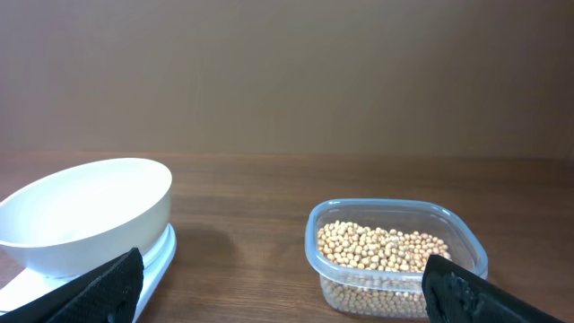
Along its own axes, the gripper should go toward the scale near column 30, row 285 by 26.5 cm to the left and 17.2 cm down.
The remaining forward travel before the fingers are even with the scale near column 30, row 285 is 14.5 cm.
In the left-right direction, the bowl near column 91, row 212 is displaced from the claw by 24.5 cm to the left.
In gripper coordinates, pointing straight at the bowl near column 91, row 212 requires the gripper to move down.
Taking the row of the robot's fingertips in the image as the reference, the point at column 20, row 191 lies above it.
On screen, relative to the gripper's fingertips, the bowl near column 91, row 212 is higher.
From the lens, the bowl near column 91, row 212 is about 36.3 cm away.
